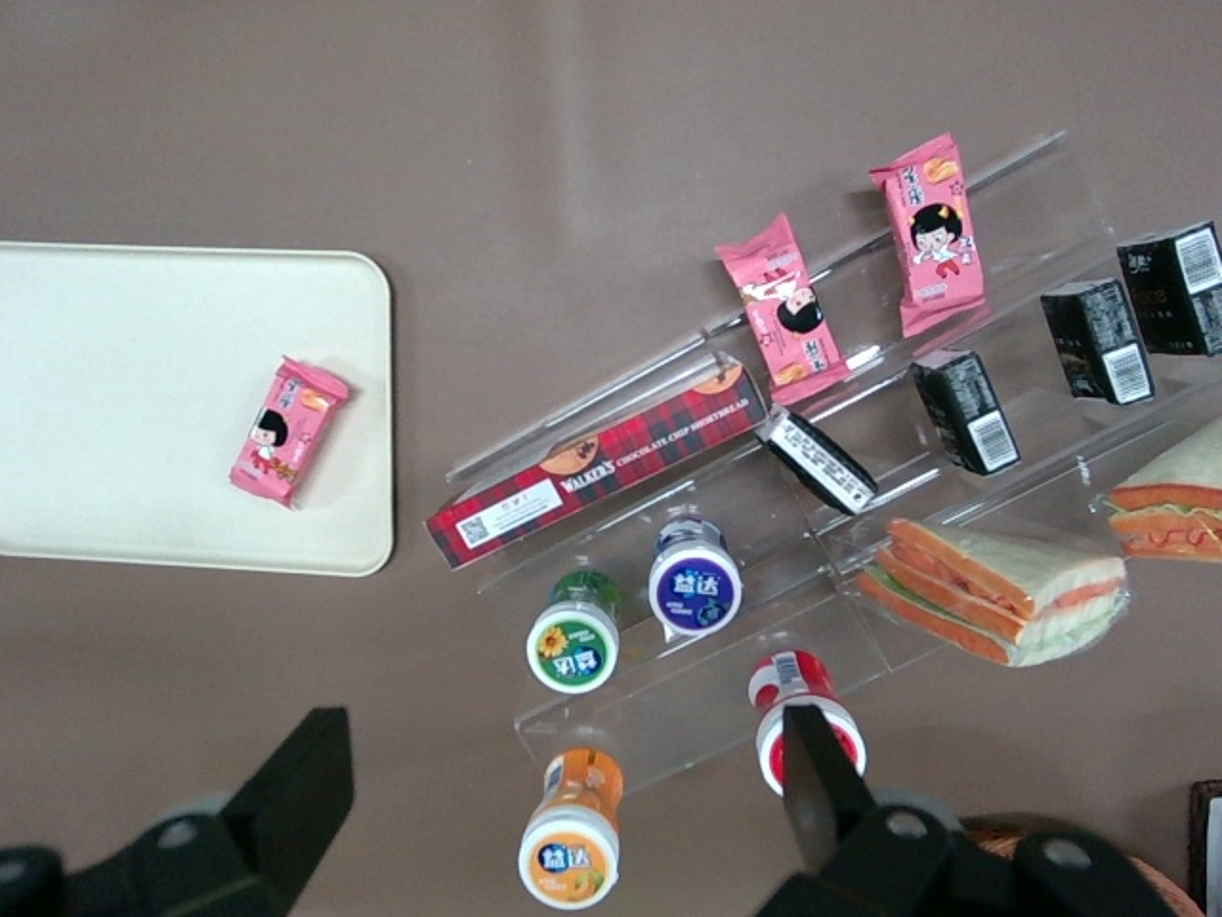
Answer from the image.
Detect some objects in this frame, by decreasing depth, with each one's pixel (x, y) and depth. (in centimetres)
white rectangular tray: [132, 381], 61.3 cm
clear plastic display rack: [850, 667], 61.0 cm
pink snack packet: [285, 436], 57.5 cm
pink snack packet: [783, 312], 50.6 cm
pink snack packet: [925, 190], 48.8 cm
red plaid cookie box: [592, 467], 48.7 cm
small plastic bottle: [573, 644], 44.5 cm
small plastic bottle: [695, 585], 43.4 cm
small black box: [955, 388], 43.2 cm
small black box: [1100, 350], 42.2 cm
small black box: [1173, 281], 42.2 cm
small plastic bottle: [569, 849], 39.8 cm
wrapped sandwich: [1171, 507], 39.2 cm
wrapped sandwich: [1005, 600], 34.5 cm

